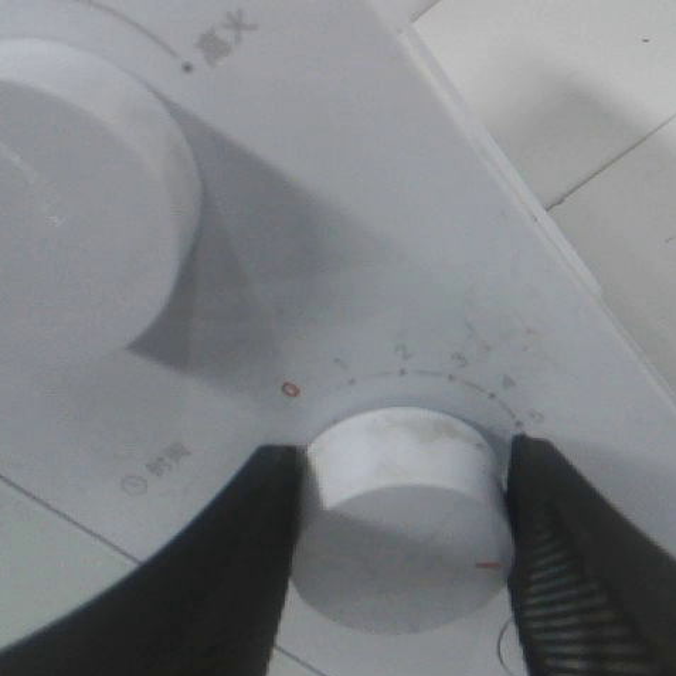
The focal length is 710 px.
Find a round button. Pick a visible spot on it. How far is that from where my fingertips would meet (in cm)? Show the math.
Where the fingertips would meet: at (398, 495), depth ≈ 12.0 cm
Round button: at (74, 187), depth ≈ 8.2 cm
Ahead = object depth - fingertip depth = 8.2 - 12.0 = -3.8 cm
Right of the fingertips ≈ -3.7 cm
Down from the fingertips ≈ -4.6 cm
Total distance = sqrt(ahead^2 + right^2 + down^2) = sqrt((-3.8)^2 + (-3.7)^2 + (-4.6)^2) = 7.0 cm
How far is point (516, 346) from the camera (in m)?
0.117
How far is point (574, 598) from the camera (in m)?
0.084
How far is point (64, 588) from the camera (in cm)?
13.3
